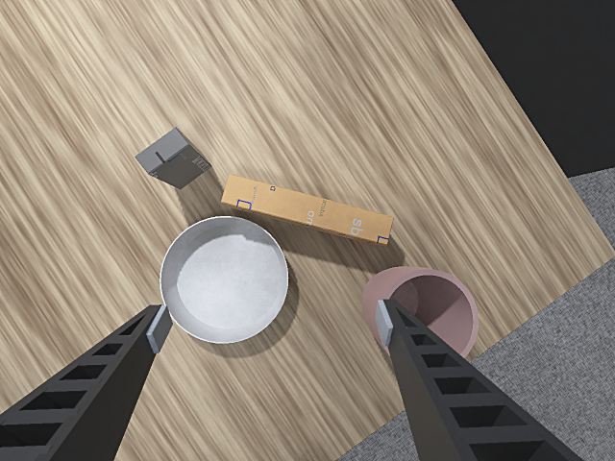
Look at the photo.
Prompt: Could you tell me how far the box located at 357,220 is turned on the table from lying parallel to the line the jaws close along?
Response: 15 deg

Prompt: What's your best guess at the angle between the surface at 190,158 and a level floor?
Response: 90 deg

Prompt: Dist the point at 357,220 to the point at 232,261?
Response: 11.7 cm

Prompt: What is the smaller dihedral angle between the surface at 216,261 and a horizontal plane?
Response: 0 deg

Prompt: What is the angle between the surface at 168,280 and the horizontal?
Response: 72 deg

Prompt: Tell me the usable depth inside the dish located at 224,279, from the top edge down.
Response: 1.8 cm

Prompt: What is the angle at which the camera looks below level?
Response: 86 deg

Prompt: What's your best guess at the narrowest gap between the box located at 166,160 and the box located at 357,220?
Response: 2.7 cm

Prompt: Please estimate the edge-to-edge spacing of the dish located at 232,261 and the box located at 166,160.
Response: 3.7 cm

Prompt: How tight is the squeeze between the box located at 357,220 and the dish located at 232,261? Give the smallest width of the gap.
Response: 0.7 cm

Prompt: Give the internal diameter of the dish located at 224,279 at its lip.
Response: 10.3 cm

